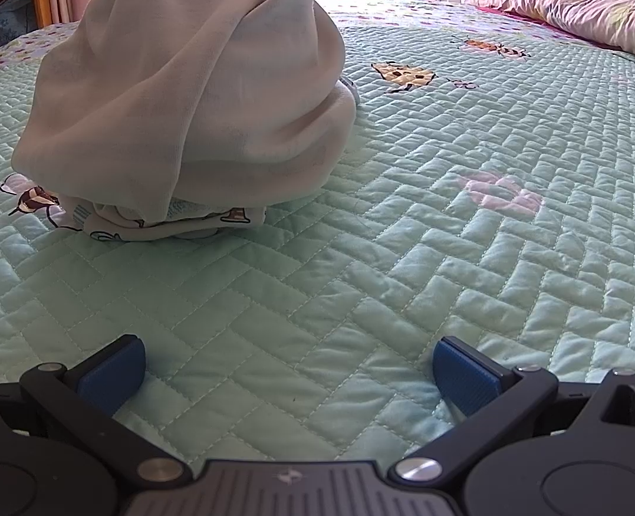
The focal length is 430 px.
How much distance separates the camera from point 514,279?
17.7 cm

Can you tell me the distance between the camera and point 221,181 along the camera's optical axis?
148 millimetres

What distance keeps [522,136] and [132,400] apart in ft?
1.056

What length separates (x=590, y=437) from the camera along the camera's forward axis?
59mm

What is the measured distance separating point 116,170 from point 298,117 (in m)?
0.069

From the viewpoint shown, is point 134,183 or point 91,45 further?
point 91,45

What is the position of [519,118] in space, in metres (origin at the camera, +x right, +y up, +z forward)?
(0.179, 0.120, 0.346)

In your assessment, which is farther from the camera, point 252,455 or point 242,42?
point 242,42

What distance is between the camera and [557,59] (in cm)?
61.4

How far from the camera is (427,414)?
12.4 centimetres

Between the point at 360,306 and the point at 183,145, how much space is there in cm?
8.6

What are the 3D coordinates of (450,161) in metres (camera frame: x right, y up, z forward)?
(0.085, 0.061, 0.268)

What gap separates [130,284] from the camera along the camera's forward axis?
17.1 centimetres

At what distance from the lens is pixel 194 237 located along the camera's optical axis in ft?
0.641

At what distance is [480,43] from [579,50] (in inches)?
12.05

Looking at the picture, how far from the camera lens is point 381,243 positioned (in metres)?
0.197

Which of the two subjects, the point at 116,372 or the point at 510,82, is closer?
the point at 116,372
